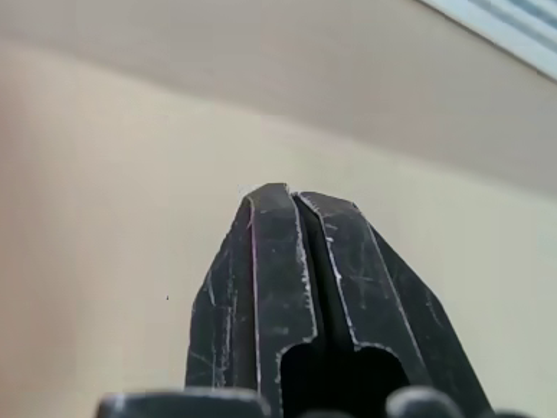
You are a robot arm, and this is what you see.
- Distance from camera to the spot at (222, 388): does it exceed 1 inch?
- yes
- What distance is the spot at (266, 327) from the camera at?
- around 2.5 inches
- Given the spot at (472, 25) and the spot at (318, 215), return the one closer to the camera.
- the spot at (318, 215)
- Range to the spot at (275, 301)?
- around 2.6 inches
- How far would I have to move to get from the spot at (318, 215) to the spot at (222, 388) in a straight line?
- around 1.1 inches
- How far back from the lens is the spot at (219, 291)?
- around 2.8 inches
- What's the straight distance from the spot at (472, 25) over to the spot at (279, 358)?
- around 12.1 inches
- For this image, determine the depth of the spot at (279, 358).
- around 2.4 inches
